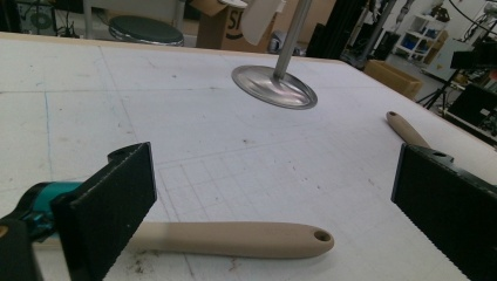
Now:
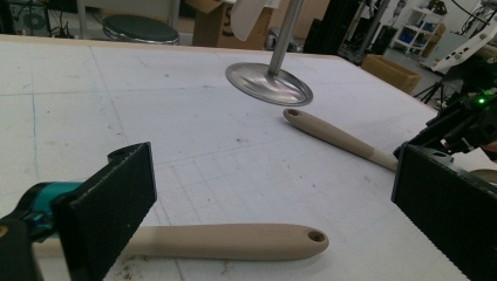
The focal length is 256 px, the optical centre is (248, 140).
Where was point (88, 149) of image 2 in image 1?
[99, 146]
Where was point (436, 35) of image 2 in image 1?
[438, 42]
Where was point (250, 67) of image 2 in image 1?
[255, 69]
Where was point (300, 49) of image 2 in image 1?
[303, 53]
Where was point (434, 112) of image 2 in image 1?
[436, 118]
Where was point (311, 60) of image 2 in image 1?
[315, 64]
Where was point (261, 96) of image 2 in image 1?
[267, 98]
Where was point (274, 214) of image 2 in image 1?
[280, 214]
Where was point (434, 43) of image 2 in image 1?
[436, 50]
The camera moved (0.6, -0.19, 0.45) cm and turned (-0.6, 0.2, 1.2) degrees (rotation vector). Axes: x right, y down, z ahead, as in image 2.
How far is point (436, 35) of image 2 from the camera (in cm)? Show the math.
Match in image 1: (438, 42)
Lens distortion: small
Without the rotation = (438, 42) rotated by (0.6, -0.2, -1.2) degrees = (435, 35)
Disparity in x = 435 - 436 = -1 px, too small to triangulate
Depth ≈ 352.2 cm
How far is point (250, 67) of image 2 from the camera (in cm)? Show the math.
Match in image 1: (255, 69)
Lens distortion: small
Without the rotation = (255, 69) rotated by (0.6, -0.2, -1.2) degrees = (253, 66)
Disparity in x = 253 - 250 = 3 px, too small to triangulate
Depth ≈ 43.5 cm
